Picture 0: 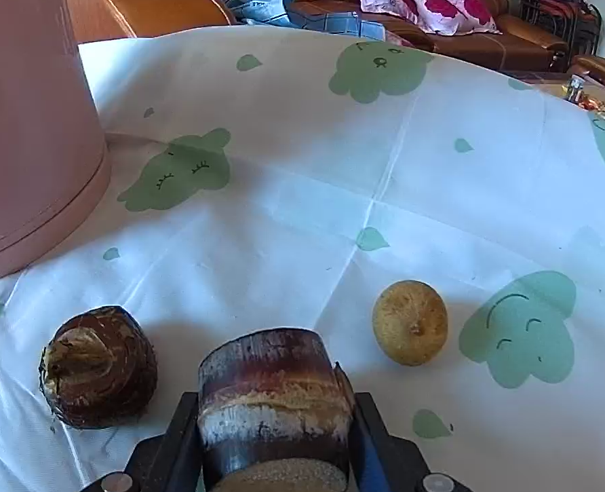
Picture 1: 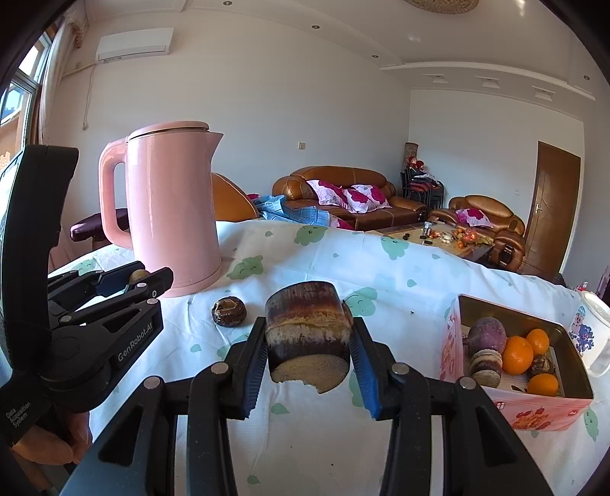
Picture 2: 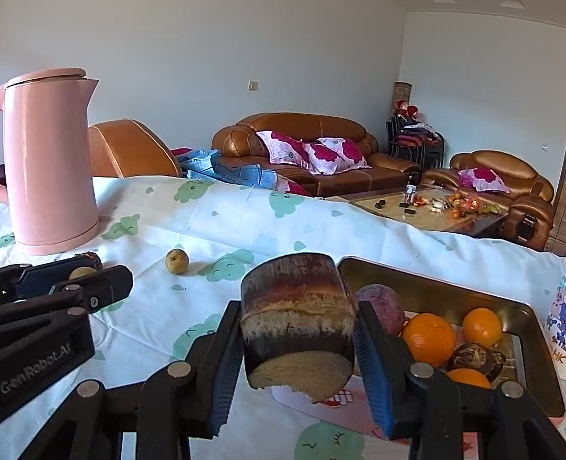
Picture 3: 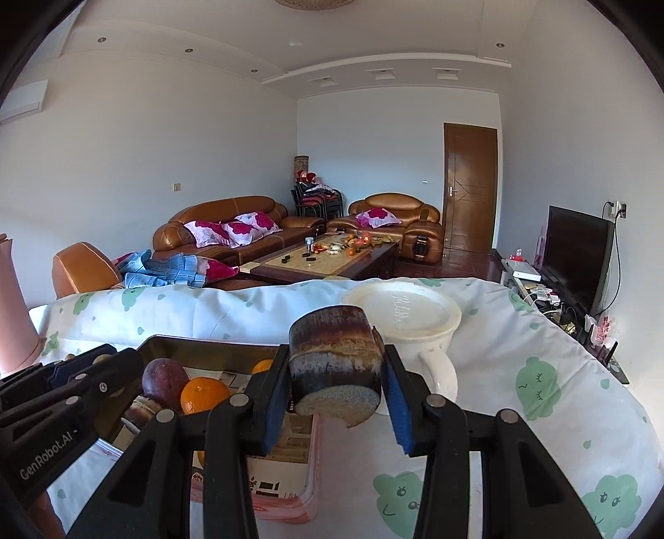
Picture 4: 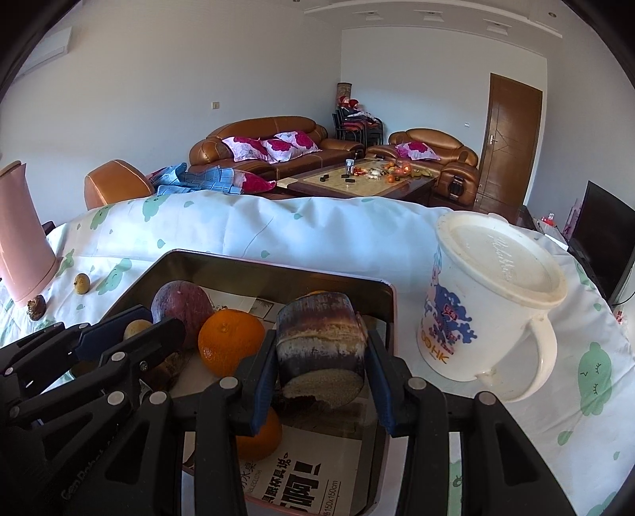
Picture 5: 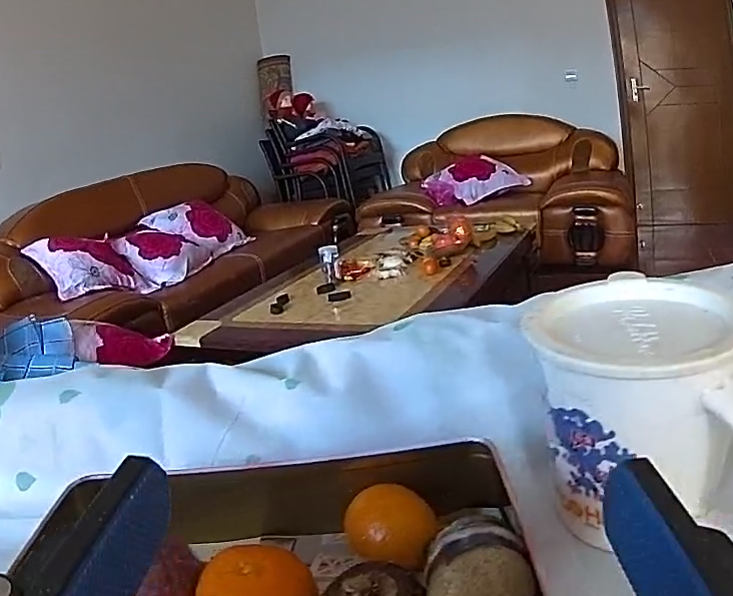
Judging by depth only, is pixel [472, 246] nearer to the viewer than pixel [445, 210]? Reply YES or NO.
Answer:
YES.
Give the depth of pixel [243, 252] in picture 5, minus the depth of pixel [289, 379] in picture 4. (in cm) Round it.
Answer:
291
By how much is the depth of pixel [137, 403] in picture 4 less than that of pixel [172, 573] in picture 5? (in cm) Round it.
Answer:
15
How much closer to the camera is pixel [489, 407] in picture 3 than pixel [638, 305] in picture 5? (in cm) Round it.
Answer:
9
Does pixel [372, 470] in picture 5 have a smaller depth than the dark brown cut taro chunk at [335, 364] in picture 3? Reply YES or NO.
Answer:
NO.
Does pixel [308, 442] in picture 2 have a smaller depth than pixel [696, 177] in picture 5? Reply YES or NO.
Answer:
YES.
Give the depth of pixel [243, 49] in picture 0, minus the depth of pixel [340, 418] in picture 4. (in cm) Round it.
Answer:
9
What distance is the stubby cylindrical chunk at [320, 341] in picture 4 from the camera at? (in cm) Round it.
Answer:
9
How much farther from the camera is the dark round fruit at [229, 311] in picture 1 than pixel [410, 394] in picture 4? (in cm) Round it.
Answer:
17
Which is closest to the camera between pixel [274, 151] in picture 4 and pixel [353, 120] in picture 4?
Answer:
pixel [274, 151] in picture 4
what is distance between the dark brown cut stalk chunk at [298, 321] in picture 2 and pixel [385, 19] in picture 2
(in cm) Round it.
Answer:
483
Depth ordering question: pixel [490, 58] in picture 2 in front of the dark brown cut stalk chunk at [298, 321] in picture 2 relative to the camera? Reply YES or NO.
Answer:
NO.
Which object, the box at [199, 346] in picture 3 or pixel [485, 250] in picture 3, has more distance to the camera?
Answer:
pixel [485, 250] in picture 3
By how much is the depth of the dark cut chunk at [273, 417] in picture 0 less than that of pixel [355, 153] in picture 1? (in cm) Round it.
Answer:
319
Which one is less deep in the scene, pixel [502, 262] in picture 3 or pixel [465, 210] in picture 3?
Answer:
pixel [502, 262] in picture 3
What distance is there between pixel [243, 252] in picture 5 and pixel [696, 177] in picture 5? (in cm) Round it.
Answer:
306
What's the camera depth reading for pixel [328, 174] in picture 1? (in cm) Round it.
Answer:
280
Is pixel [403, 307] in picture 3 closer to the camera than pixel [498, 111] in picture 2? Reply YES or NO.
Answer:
YES.
